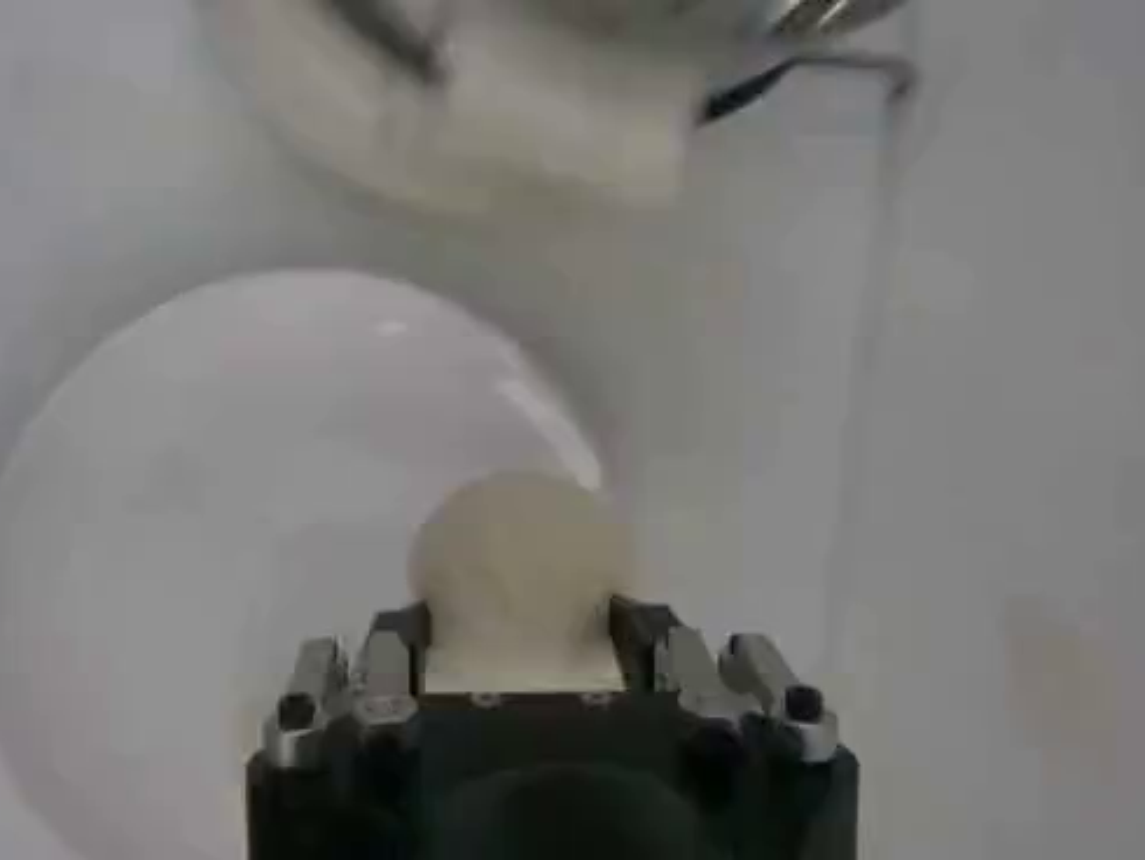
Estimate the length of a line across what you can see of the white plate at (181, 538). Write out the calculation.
Physical size: about 29.2 cm
Edge pixels: (11, 768), (452, 304)
Size in the image = sqrt((452 - 11)^2 + (768 - 304)^2) = 640 px
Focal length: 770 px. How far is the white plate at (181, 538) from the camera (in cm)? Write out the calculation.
Distance = focal length * physical size / size in the image = 770 * 29.2 / 640 = 35.1 cm
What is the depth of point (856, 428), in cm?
50.7
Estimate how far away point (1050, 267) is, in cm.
56.5
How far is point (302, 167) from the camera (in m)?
0.39
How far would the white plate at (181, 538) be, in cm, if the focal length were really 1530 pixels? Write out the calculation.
Distance = focal length * physical size / size in the image = 1530 * 29.2 / 640 = 69.8 cm
